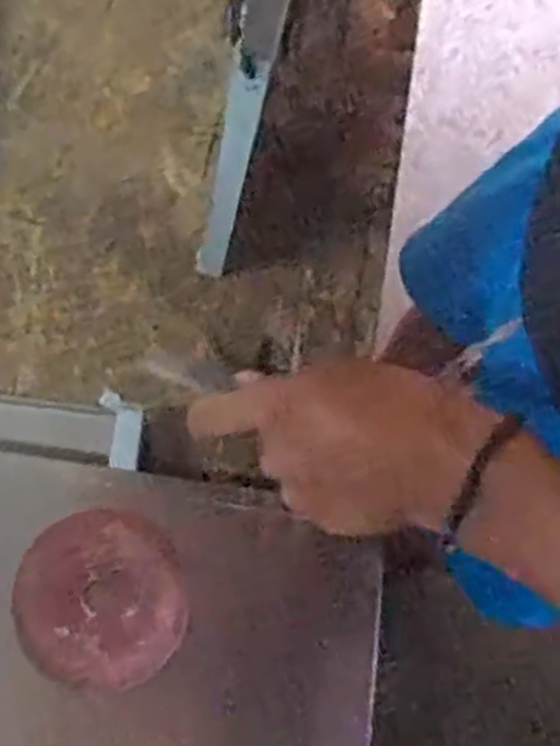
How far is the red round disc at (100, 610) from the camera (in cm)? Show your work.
Opposite edges: (100, 508), (100, 691)
Actual size: about 9.7 cm
Size in the image = 691 - 508 = 183 px
Focal length: about 860 px
Distance = focal length * actual size / size in the image = 860 * 9.7 / 183 = 45.6 cm
